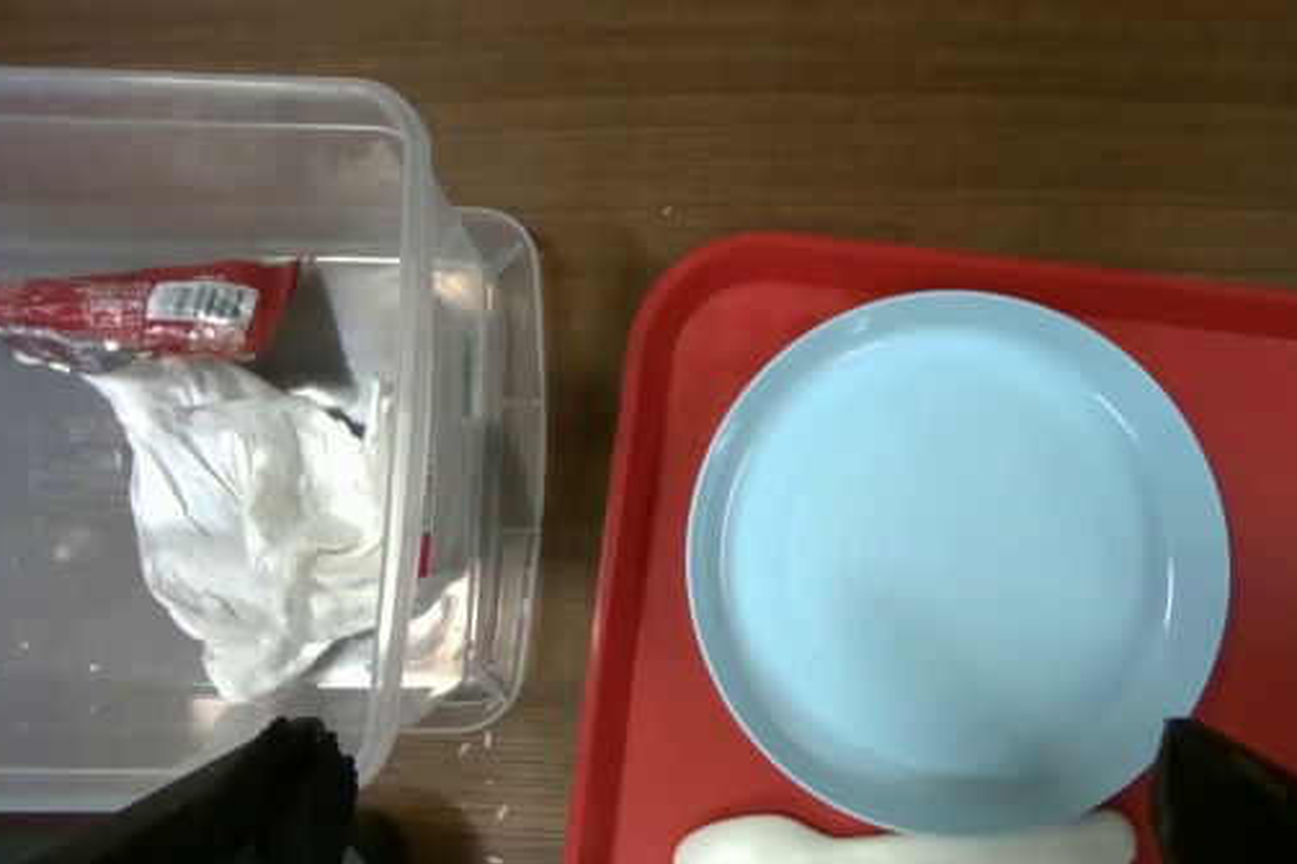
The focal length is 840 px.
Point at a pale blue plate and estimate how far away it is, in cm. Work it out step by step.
Pixel: (960, 563)
Opposite edges: (959, 292), (959, 834)
Size in the image = 834 - 292 = 542 px
Actual size ≈ 18.5 cm
Depth = focal length · actual size / size in the image = 840 · 18.5 / 542 = 28.7 cm
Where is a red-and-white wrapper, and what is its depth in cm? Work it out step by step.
Pixel: (99, 321)
Opposite edges: (110, 274), (117, 364)
Size in the image = √((117 - 110)² + (364 - 274)²) = 90 px
Actual size ≈ 3.2 cm
Depth = focal length · actual size / size in the image = 840 · 3.2 / 90 = 29.9 cm
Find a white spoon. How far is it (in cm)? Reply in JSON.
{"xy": [754, 862], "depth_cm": 28.3}
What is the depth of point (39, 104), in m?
0.22
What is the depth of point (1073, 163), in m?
0.32
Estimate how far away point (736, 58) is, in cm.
32.7
